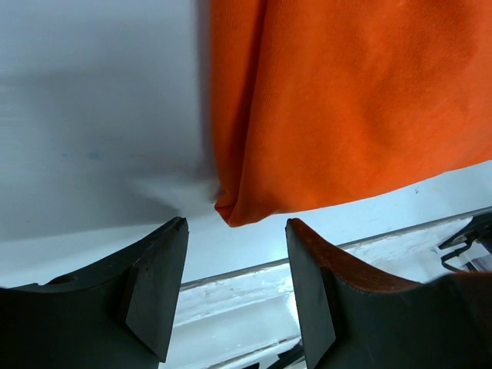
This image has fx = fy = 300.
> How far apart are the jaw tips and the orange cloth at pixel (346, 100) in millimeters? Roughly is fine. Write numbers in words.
Seventy-five millimetres.
